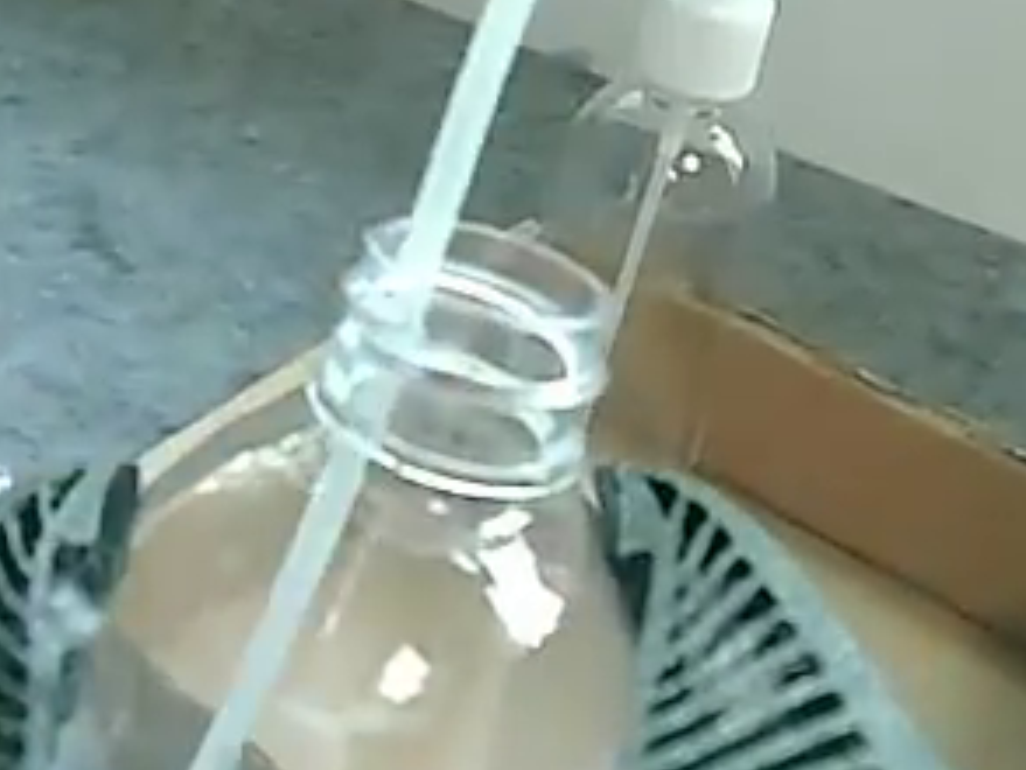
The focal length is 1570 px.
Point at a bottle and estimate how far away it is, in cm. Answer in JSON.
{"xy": [656, 194], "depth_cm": 29.3}
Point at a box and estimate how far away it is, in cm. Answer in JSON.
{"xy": [1024, 603], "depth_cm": 31.4}
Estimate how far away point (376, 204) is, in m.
0.434
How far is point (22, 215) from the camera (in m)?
0.403
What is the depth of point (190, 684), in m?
0.105
